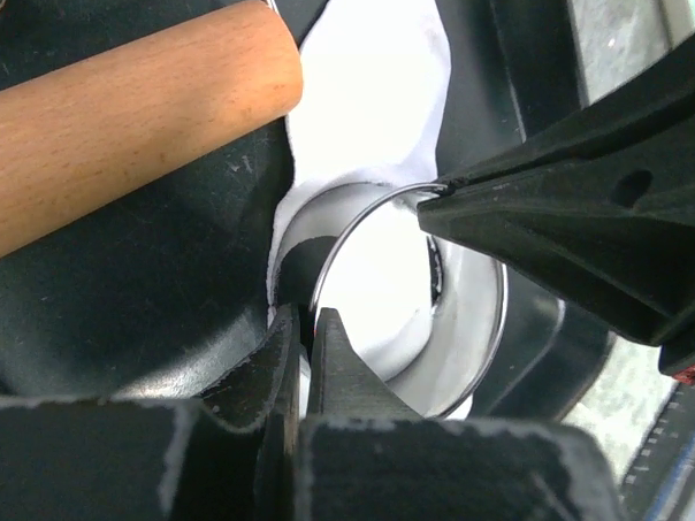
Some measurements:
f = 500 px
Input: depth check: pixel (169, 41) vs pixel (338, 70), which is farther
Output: pixel (338, 70)
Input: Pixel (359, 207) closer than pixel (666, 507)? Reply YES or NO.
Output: YES
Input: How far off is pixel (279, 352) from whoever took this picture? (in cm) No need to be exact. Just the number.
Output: 10
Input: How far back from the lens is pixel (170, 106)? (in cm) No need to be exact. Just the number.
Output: 11
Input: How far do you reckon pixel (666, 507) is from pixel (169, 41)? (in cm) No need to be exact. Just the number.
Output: 48
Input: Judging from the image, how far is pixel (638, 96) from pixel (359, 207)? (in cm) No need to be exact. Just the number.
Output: 8
